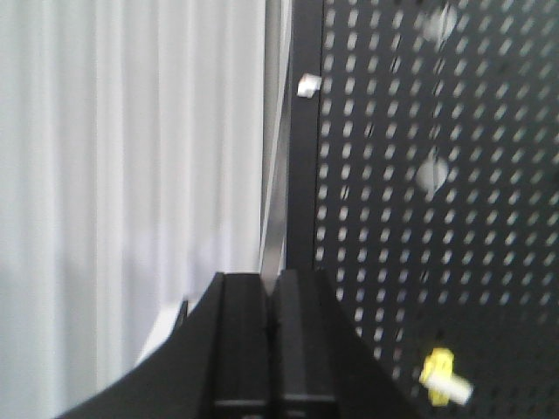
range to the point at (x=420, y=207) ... 32.3 cm
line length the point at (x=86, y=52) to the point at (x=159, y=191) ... 34.6 cm
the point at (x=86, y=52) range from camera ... 94.5 cm
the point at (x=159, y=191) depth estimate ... 104.6 cm
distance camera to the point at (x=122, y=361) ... 105.7 cm
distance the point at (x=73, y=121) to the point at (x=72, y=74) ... 11.2 cm
